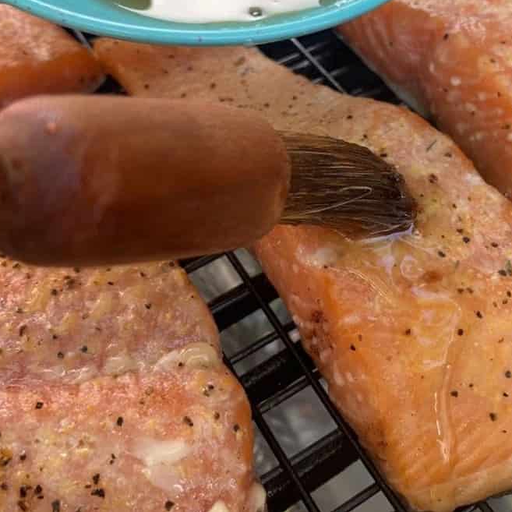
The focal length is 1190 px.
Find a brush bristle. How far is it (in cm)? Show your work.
Location: (345, 188)
Endpoints: (291, 163), (413, 221)
Apparent size = √((413 - 291)² + (221 - 163)²) = 135 px
Real size ≈ 3.2 cm
Depth = focal length · real size / apparent size = 1190 · 3.2 / 135 = 28.2 cm
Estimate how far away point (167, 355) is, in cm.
29.1
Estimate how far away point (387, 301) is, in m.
0.296
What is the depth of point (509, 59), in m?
0.345
